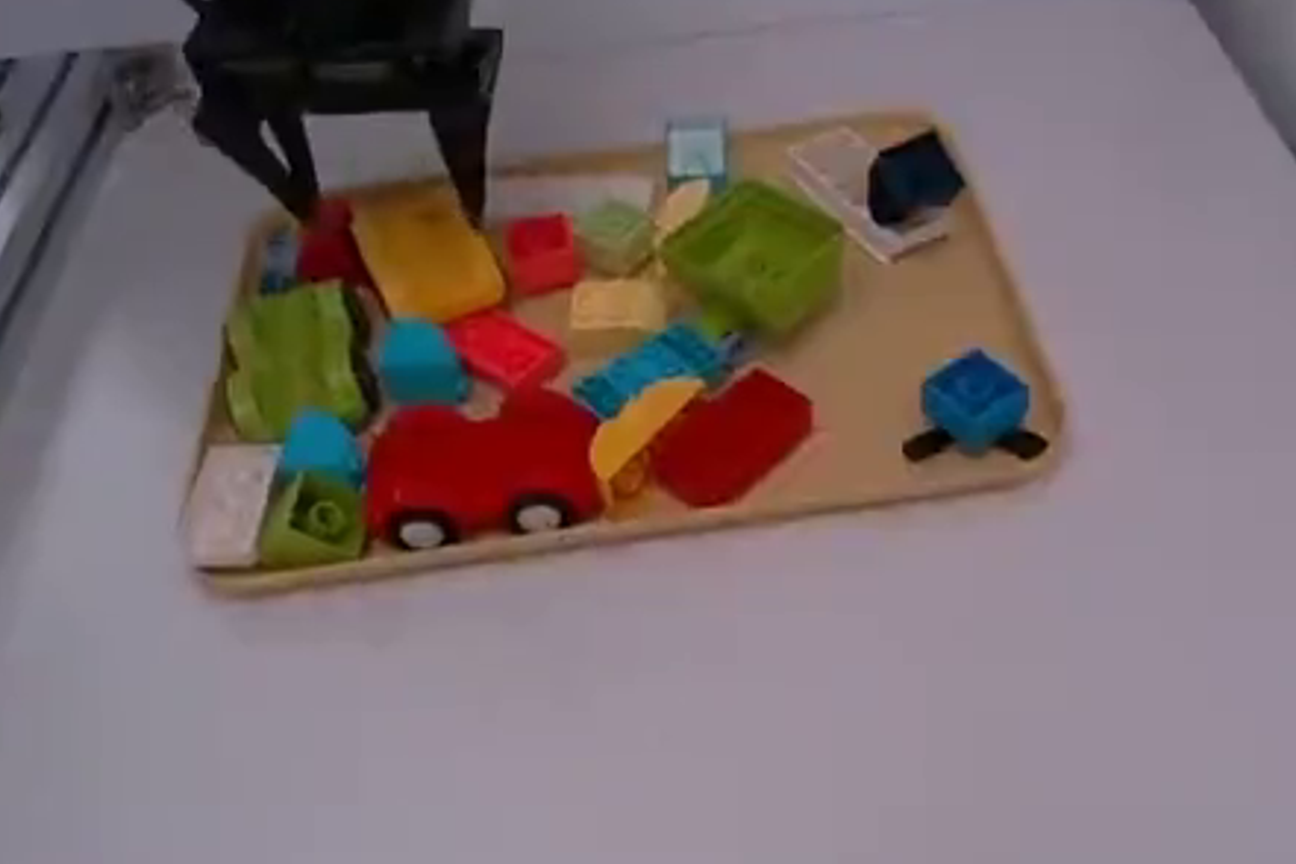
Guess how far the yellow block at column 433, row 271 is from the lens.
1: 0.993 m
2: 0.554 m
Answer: 2
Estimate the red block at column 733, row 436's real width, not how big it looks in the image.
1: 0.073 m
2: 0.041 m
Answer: 2
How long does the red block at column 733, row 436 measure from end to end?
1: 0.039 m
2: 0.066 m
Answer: 2
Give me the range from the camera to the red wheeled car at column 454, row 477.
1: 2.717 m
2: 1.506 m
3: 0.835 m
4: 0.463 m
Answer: 4
